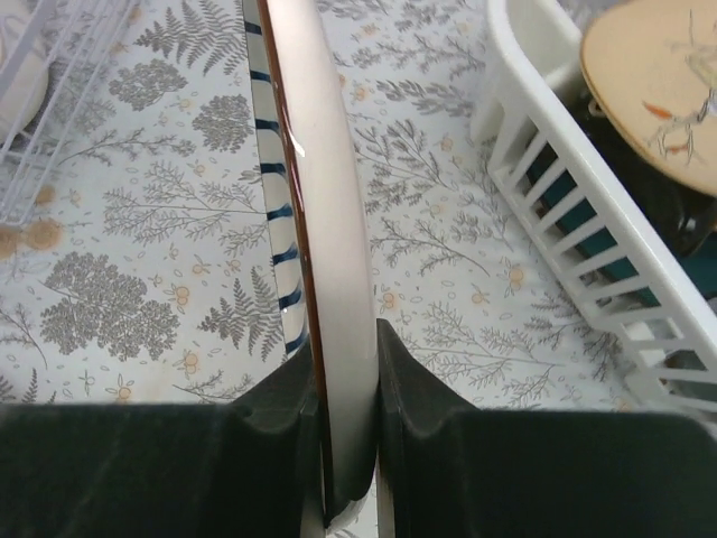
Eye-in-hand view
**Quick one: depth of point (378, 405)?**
The distance from the camera to point (378, 405) is 8.9 cm.

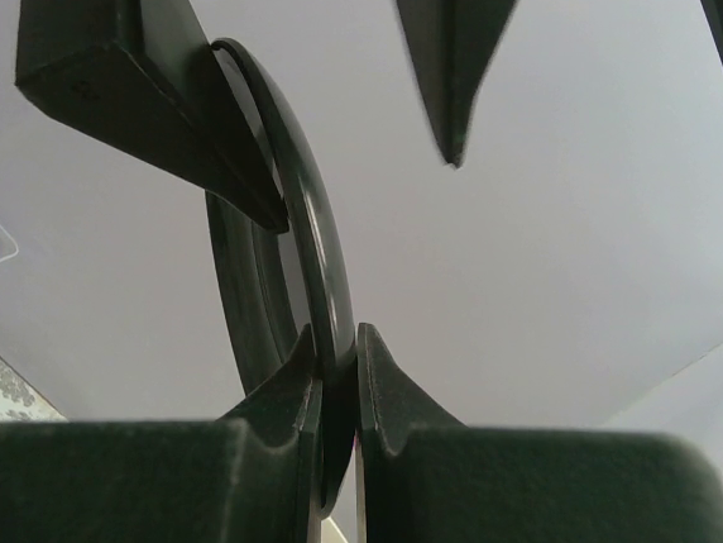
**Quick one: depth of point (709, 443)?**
The distance from the camera to point (709, 443) is 68.9 cm.

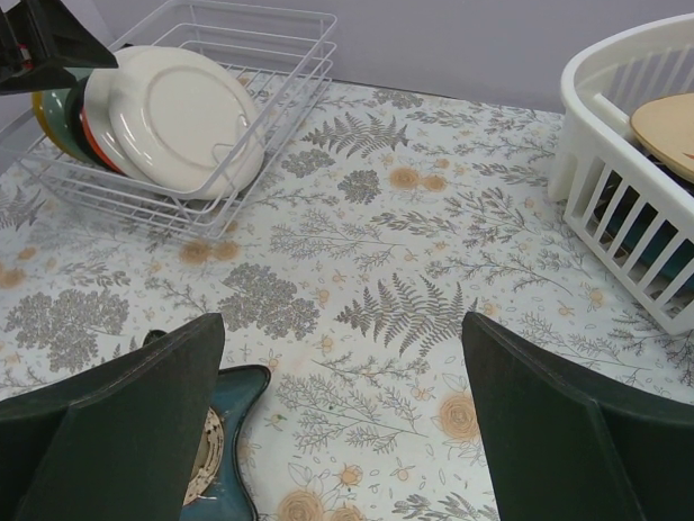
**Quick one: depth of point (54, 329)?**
The distance from the camera to point (54, 329) is 51.0 cm.

